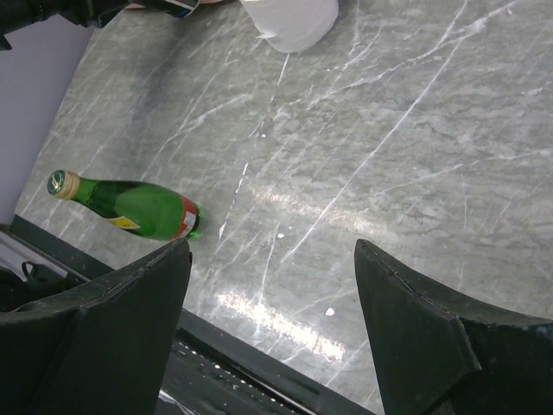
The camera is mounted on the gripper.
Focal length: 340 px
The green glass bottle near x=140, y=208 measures 5.2 cm across.
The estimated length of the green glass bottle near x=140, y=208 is 18.4 cm.
